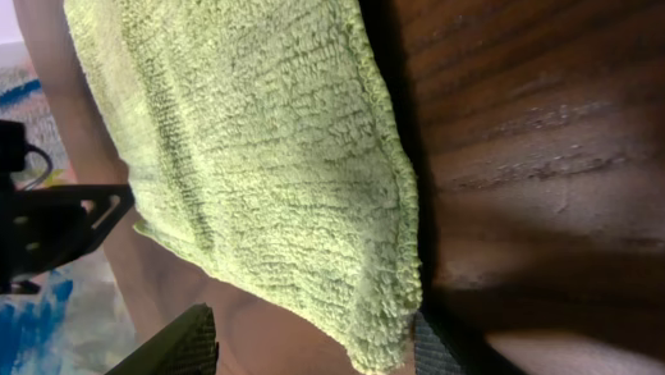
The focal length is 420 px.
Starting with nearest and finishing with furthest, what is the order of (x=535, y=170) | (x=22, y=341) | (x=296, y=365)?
(x=535, y=170) < (x=296, y=365) < (x=22, y=341)

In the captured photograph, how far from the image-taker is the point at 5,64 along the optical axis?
108.7 centimetres

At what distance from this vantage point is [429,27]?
7.0 cm

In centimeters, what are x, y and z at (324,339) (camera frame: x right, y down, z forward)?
(-0.3, 5.3, 14.5)

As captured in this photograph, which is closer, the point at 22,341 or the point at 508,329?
the point at 508,329

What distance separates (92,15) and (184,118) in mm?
132

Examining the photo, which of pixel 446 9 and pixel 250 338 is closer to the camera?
pixel 446 9

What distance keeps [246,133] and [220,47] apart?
0.090 feet

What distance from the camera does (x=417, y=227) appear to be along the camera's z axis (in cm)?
8.7

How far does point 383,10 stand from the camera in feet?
0.247

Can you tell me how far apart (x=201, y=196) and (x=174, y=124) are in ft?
0.106

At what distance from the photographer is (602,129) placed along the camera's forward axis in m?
0.055

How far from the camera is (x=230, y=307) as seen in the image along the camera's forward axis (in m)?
0.229

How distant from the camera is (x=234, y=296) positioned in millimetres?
214

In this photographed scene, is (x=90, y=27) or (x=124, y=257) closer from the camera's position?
(x=90, y=27)

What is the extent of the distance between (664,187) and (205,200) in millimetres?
150

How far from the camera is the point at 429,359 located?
3.51 inches

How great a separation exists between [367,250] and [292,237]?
0.112ft

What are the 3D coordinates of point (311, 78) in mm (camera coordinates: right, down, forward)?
(-5, -24, 91)

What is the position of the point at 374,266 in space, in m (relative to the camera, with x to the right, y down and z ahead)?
(0.009, 0.018, 0.095)

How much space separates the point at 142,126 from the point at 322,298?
15.5 centimetres

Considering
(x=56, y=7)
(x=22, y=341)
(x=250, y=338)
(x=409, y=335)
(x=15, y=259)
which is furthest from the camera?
(x=22, y=341)

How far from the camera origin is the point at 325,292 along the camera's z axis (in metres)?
0.118
